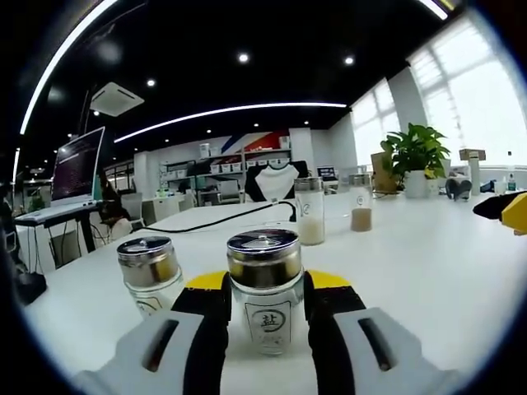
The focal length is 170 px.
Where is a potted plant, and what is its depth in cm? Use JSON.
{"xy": [412, 160], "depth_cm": 58.4}
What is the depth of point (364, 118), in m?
3.19
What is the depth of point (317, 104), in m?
3.44
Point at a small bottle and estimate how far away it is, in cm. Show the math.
Pixel: (308, 188)
Opposite edges: (296, 212), (324, 210)
Size in pixels = √((324 − 296)² + (212 − 210)²) = 28 px
Physical size ≈ 5.1 cm
Depth = focal length × physical size ÷ size in pixels = 170 × 5.1 ÷ 28 = 31.0 cm
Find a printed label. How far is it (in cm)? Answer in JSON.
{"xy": [269, 321], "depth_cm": 8.0}
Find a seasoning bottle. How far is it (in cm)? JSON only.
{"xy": [266, 269], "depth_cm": 8.3}
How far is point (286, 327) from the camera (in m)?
0.08
